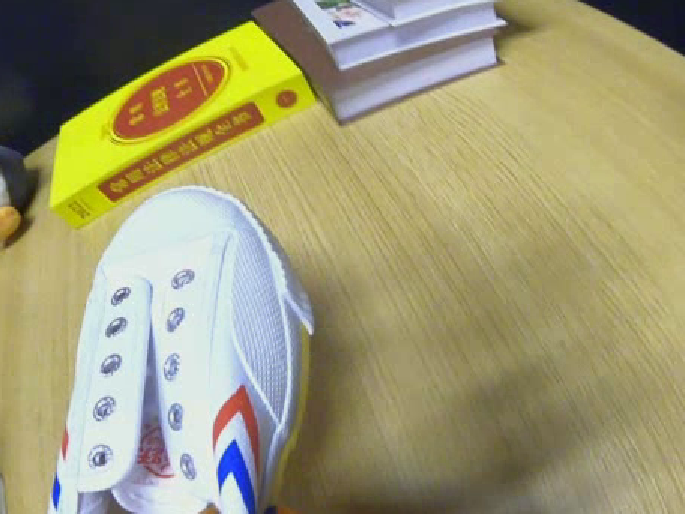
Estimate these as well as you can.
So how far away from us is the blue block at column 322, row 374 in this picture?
blue block not found
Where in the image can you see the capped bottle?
no capped bottle in this image
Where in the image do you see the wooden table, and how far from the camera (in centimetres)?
column 592, row 320, 24.2cm
